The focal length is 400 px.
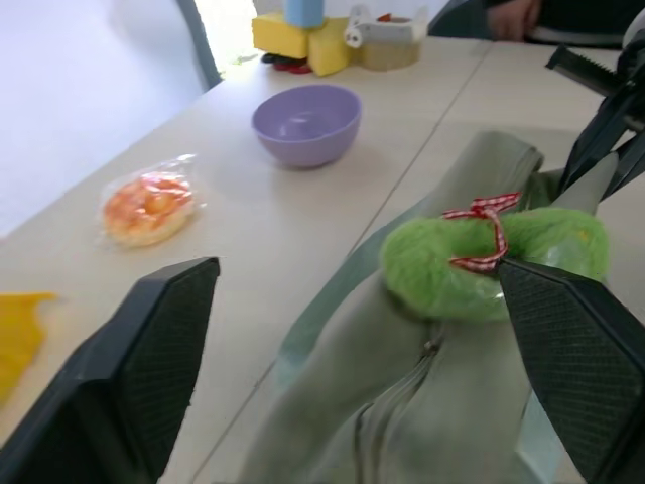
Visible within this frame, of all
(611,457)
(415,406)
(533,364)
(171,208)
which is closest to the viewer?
(611,457)

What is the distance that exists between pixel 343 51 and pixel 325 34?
3.9 centimetres

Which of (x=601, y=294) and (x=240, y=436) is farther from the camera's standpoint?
(x=240, y=436)

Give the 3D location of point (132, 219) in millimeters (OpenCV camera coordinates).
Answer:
(-200, -26, 415)

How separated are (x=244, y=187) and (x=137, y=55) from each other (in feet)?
1.759

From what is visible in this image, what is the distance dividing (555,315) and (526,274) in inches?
0.56

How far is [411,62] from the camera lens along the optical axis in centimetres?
64.7

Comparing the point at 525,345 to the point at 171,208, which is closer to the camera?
the point at 525,345

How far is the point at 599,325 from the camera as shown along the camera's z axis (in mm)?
66

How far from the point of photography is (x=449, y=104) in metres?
0.548

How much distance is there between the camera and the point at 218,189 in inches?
18.93

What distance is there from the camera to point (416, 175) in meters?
0.448

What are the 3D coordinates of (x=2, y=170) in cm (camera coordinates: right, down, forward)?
(-53.1, -12.2, 64.8)

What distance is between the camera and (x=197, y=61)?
909mm

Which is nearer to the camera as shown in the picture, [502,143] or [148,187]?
[502,143]

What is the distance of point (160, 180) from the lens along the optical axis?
1.460 ft

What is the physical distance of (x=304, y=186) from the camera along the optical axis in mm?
463

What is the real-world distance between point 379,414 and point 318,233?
28.6 cm

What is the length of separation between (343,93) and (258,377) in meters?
0.357

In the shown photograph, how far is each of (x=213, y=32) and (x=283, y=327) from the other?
851 mm

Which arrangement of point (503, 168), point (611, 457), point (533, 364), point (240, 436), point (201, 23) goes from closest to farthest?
1. point (611, 457)
2. point (533, 364)
3. point (503, 168)
4. point (240, 436)
5. point (201, 23)

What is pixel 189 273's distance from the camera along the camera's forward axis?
3.31 inches

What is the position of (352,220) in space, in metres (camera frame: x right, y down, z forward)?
(0.030, -0.025, 0.414)
